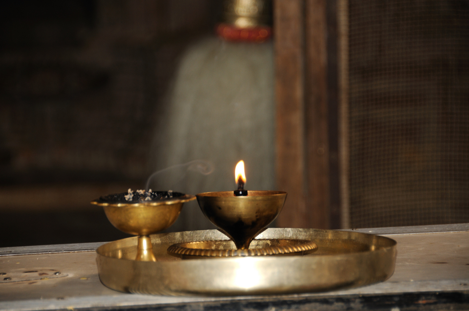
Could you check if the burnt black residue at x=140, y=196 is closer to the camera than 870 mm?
yes
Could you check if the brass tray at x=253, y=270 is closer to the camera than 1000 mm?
yes
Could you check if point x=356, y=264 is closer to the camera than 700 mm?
yes
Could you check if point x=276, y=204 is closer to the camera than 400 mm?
no
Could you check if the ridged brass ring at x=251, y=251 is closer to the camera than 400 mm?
no
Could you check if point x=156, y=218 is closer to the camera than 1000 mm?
yes
